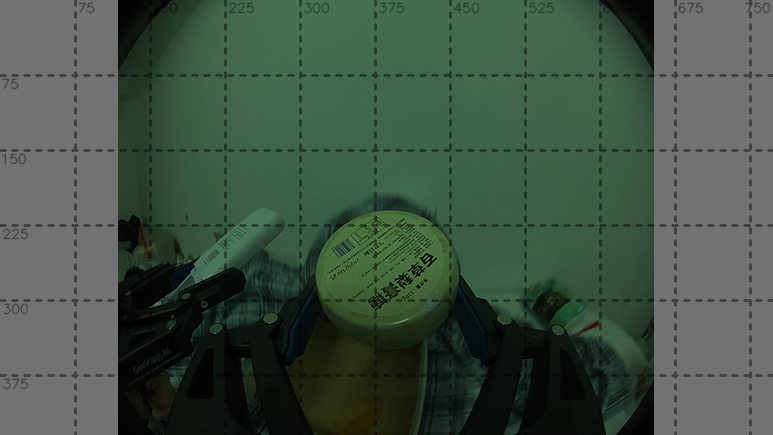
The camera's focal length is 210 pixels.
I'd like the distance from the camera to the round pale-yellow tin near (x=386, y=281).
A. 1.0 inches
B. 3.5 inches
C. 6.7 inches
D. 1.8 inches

B

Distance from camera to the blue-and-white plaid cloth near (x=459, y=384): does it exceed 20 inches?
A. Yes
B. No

B

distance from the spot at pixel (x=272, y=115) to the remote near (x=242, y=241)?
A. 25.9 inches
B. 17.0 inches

B

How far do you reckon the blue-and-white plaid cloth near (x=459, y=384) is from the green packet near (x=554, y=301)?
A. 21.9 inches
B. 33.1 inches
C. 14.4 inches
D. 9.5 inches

D

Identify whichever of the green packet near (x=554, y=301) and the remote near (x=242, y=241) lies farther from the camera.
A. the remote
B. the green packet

B

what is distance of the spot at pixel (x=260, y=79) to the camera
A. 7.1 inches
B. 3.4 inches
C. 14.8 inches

C

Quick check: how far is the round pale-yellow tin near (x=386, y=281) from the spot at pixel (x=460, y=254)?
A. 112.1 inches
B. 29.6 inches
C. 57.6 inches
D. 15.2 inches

D

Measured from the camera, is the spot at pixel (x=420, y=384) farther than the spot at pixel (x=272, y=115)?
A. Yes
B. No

B

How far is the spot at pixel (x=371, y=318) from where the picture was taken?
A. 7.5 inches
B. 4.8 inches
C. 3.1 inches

C

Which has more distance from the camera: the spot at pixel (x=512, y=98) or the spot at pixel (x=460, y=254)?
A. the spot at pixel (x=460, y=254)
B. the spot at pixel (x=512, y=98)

A

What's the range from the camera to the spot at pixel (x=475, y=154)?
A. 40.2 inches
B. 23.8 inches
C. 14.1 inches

C

